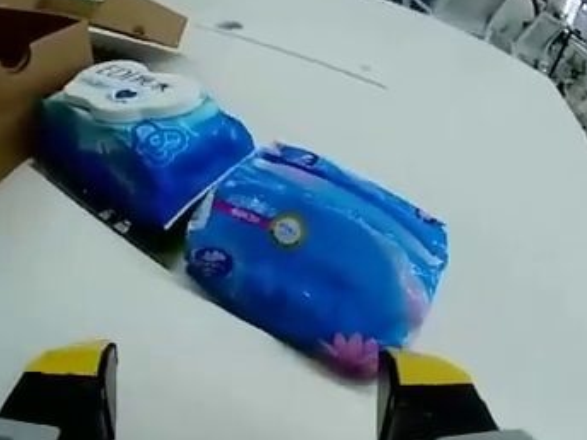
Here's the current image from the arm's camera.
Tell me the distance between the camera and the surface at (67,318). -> 16.9 centimetres.
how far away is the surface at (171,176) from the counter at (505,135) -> 44.1 centimetres.
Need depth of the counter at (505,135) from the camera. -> 42.7 centimetres.
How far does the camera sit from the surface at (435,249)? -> 19.0 centimetres.
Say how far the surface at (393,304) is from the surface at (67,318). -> 17.4 centimetres.
